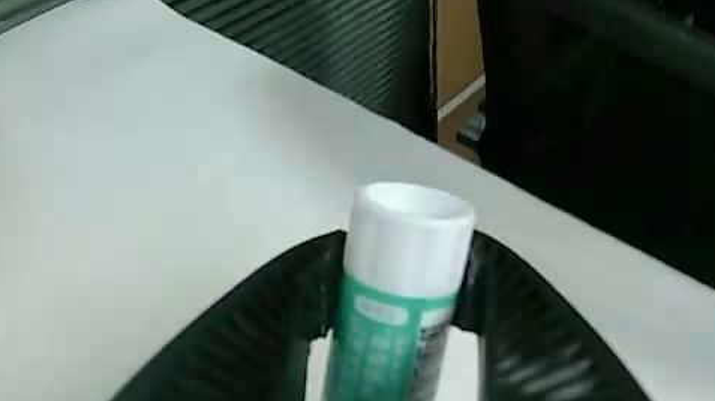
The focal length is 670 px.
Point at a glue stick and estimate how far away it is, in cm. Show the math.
Location: (409, 231)
Edge pixels: (334, 337), (440, 358)
Apparent size = √((440 - 334)² + (358 - 337)²) = 108 px
Real size ≈ 2.1 cm
Distance from the camera = focal length · real size / apparent size = 670 · 2.1 / 108 = 13.0 cm
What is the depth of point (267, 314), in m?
0.108
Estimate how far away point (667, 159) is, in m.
0.508
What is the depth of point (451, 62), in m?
1.246
